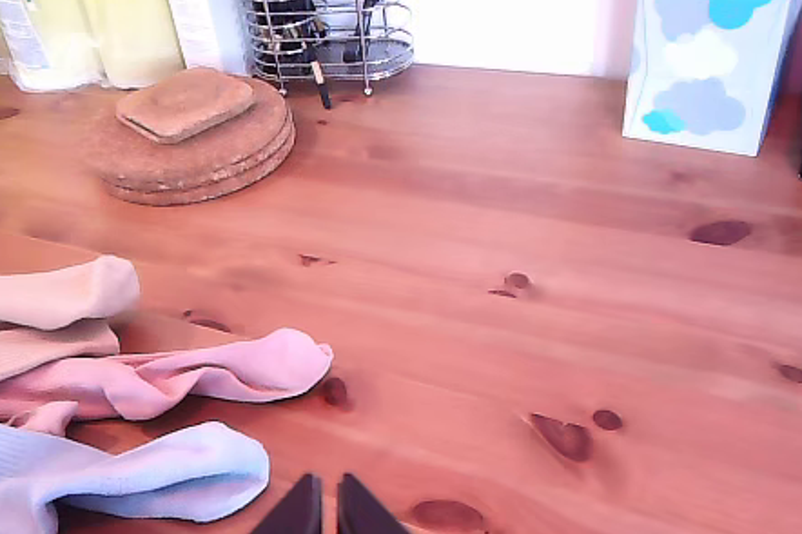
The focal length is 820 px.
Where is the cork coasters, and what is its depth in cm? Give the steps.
Location: (193, 140)
Edges: (100, 178), (283, 99)
Size in the image = √((283 - 100)² + (178 - 99)²) = 199 px
Actual size ≈ 17.2 cm
Distance = focal length · actual size / size in the image = 820 · 17.2 / 199 = 70.9 cm
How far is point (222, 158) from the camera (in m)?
0.663
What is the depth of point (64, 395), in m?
0.489
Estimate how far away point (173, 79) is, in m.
0.741
